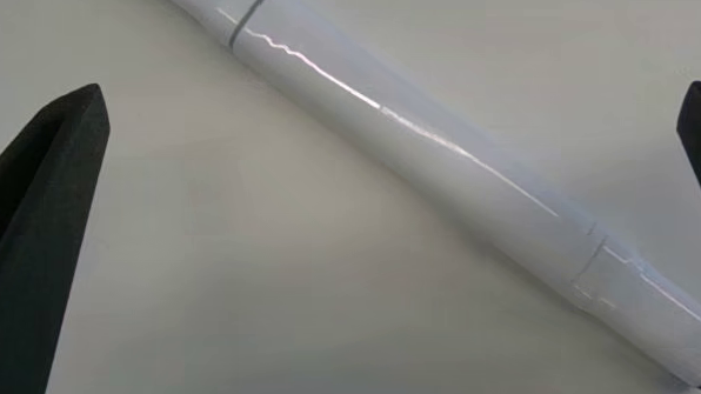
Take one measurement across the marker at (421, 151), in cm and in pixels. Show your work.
Actual size ≈ 1.6 cm
Opposite edges: (403, 177), (451, 111)
Apparent size = √((451 − 403)² + (177 − 111)²) = 82 px
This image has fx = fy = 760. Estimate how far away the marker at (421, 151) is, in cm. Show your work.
Depth = focal length × actual size / apparent size = 760 × 1.6 / 82 = 14.8 cm
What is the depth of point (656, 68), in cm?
15.6
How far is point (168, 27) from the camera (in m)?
0.16
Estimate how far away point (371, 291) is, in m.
0.15
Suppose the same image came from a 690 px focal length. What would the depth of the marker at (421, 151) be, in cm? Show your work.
Depth = focal length × actual size / apparent size = 690 × 1.6 / 82 = 13.5 cm
